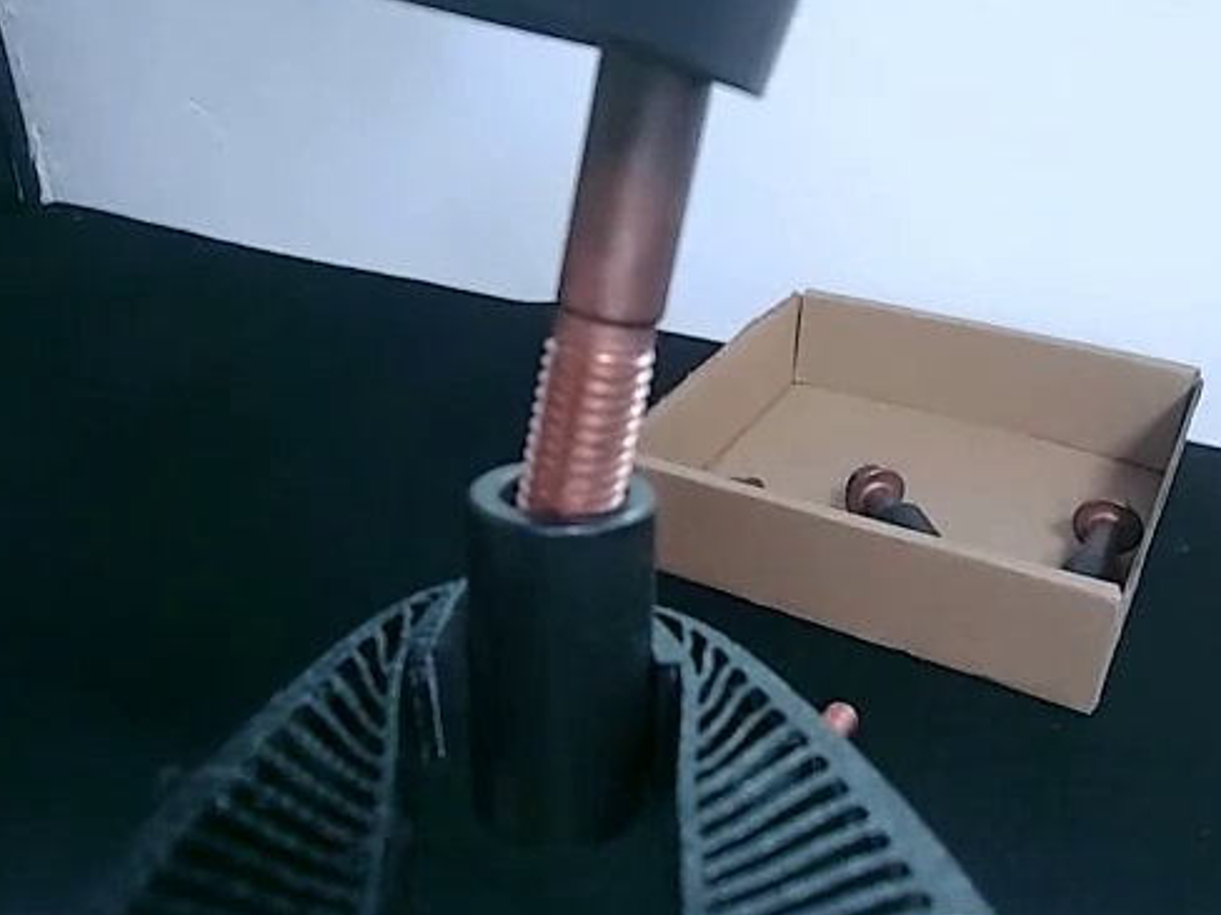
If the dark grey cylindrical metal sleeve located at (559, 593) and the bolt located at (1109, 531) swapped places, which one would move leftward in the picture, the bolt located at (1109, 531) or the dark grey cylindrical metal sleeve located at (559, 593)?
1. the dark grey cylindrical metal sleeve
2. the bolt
2. the bolt

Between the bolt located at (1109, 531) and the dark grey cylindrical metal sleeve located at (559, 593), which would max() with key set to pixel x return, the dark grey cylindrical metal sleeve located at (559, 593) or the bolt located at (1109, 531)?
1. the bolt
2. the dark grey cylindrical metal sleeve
1. the bolt

